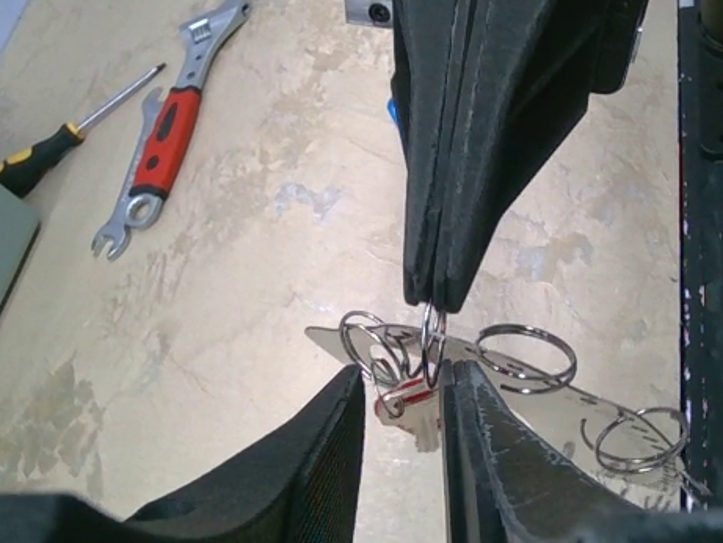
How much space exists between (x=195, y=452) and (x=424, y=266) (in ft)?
1.20

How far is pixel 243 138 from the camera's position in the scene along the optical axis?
57.1 centimetres

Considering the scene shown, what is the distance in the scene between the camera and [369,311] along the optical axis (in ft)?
1.47

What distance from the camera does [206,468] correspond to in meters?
0.45

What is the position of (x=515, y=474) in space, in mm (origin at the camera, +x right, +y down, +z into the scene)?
(20, 26, 87)

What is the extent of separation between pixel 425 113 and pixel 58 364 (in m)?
0.49

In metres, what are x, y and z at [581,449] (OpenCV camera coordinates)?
(0.119, 0.096, 0.355)

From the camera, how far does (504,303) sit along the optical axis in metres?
0.41

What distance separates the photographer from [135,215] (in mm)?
576

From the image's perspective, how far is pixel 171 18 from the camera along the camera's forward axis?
0.69 m

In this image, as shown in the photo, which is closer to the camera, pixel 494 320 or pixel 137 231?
pixel 494 320

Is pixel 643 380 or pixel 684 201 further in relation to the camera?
pixel 684 201

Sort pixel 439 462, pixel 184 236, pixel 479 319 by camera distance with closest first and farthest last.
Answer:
pixel 439 462 < pixel 479 319 < pixel 184 236

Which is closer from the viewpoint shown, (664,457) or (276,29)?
(664,457)

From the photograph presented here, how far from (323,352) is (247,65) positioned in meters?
0.30

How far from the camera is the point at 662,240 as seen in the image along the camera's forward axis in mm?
386

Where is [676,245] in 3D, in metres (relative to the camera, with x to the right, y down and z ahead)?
(0.187, -0.015, 0.381)

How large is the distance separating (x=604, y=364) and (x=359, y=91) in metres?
0.29

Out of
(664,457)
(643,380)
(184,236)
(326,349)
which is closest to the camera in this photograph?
(664,457)

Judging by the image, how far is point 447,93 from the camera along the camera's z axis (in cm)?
12.5

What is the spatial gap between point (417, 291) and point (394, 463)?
0.934 ft

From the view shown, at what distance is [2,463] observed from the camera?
52.1 centimetres

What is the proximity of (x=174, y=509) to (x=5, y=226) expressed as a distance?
58.1cm
